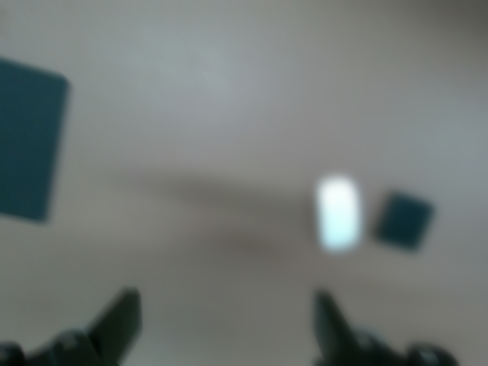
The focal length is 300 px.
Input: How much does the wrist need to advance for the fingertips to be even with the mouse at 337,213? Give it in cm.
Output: about 29.0 cm
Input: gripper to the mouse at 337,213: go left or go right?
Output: right
